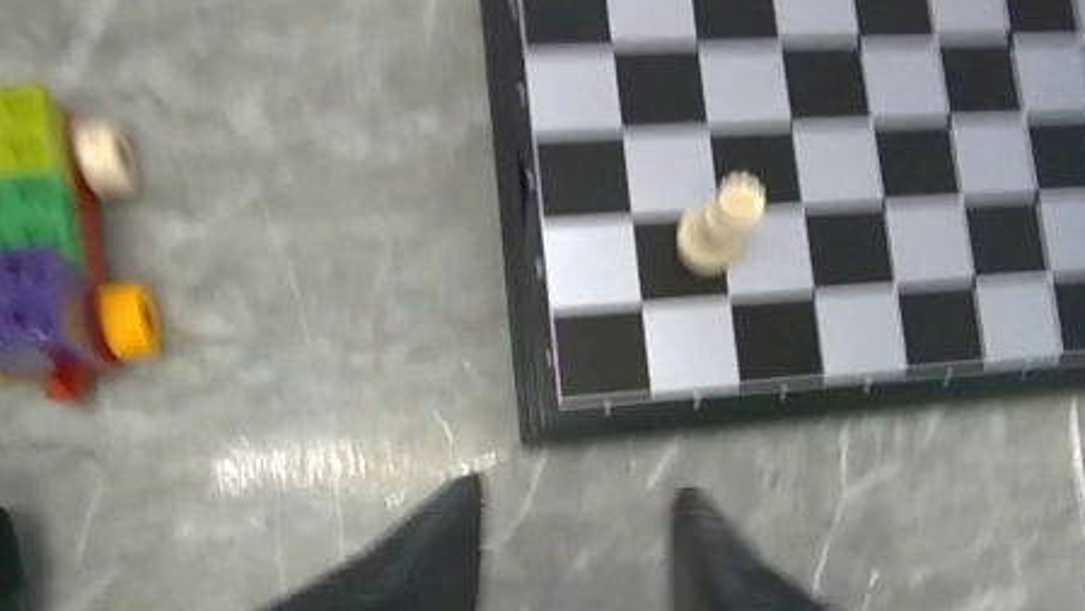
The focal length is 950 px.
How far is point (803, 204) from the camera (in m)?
0.39
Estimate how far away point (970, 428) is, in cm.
40.8
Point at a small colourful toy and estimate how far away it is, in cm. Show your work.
Pixel: (27, 175)
Endpoints: (23, 86), (63, 400)
Apparent size = √((63 - 23)² + (400 - 86)²) = 317 px
True size ≈ 10.9 cm
Depth = focal length · true size / apparent size = 950 · 10.9 / 317 = 32.7 cm
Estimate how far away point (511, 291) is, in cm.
36.3
